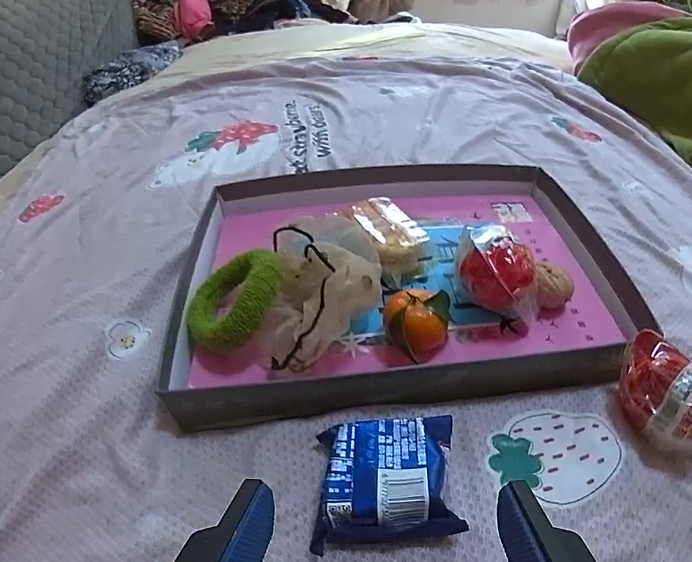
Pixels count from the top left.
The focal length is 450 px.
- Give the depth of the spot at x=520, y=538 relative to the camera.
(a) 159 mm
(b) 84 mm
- b
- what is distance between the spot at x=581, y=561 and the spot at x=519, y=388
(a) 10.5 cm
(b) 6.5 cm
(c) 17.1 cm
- c
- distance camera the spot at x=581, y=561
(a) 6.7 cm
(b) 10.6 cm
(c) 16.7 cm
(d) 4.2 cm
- a
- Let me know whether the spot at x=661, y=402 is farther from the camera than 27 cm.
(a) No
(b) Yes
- a
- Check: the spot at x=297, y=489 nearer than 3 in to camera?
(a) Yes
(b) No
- b
